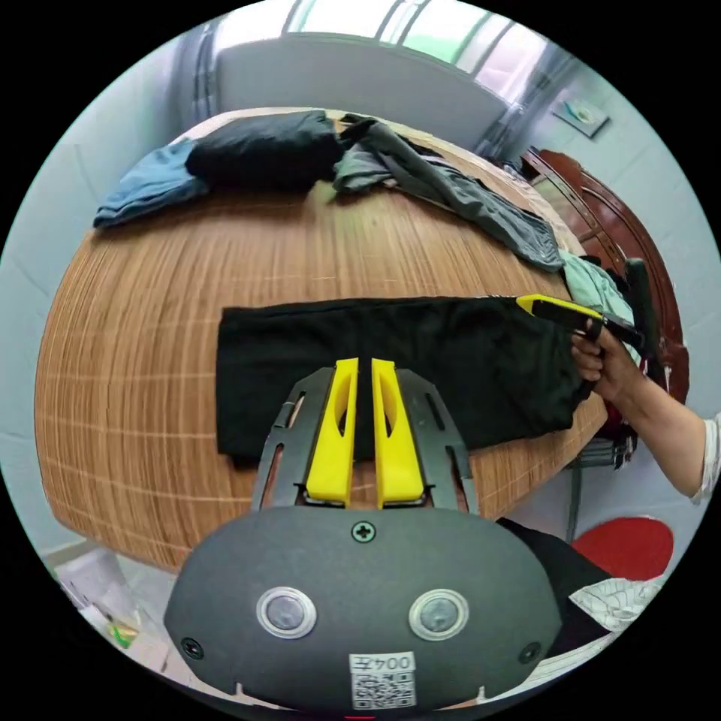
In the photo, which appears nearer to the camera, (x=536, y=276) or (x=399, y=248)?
(x=399, y=248)

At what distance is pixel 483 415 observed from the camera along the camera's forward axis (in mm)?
294

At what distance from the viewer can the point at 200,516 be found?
0.562 feet

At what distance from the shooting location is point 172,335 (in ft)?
0.719

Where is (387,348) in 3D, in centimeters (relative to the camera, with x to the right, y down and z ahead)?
(3.4, -2.5, 28.0)

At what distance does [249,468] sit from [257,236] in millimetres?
347

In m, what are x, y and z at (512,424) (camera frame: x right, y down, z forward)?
(0.257, 0.098, 0.302)

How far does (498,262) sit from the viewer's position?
0.435 meters

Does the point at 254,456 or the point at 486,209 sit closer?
the point at 254,456

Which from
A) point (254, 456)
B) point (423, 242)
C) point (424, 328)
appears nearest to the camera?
point (254, 456)

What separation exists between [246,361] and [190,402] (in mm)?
91

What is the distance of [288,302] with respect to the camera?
0.899ft

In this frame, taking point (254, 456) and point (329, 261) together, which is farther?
point (329, 261)

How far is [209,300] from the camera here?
0.804 ft

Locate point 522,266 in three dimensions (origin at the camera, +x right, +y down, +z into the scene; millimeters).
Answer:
(473, -297, 479)

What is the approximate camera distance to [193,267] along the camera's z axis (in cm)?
24.9

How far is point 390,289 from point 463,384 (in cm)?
18.4

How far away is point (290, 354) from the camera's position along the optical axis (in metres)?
0.247

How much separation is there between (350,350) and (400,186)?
466 mm

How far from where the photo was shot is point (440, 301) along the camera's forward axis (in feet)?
1.055

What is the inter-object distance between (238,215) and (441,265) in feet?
1.303

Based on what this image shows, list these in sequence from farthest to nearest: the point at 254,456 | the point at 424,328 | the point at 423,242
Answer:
1. the point at 423,242
2. the point at 424,328
3. the point at 254,456

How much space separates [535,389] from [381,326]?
1.089ft
